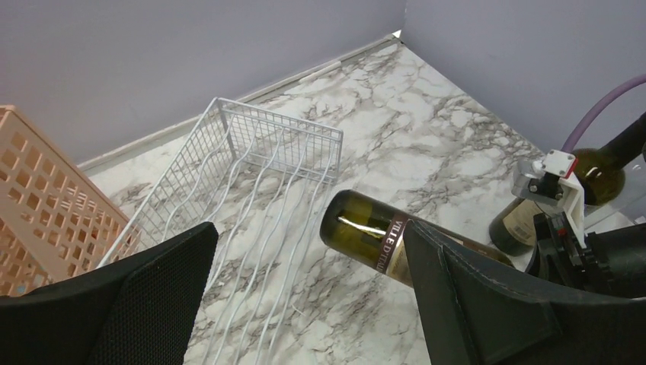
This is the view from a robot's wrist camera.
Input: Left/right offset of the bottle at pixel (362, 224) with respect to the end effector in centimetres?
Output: 4.7 to the right
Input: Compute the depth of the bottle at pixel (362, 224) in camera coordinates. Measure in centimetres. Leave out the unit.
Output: 35.5
